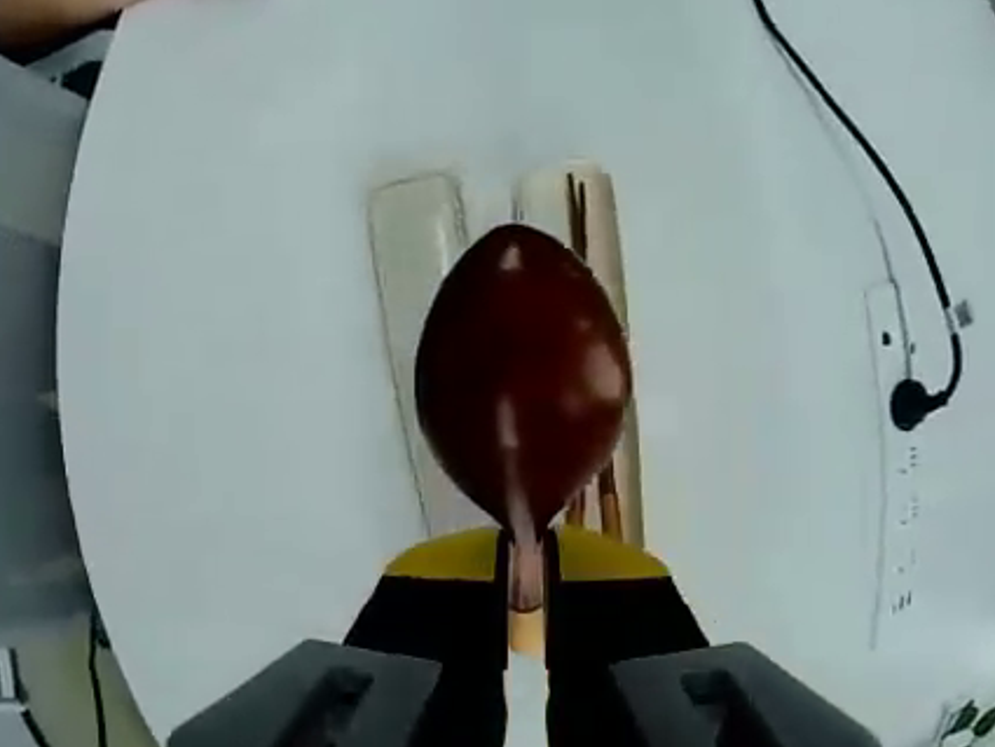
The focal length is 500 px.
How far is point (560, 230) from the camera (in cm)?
26.3
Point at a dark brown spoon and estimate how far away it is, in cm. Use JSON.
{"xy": [523, 357], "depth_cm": 11.7}
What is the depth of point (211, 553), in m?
0.228
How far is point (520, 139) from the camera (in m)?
0.281
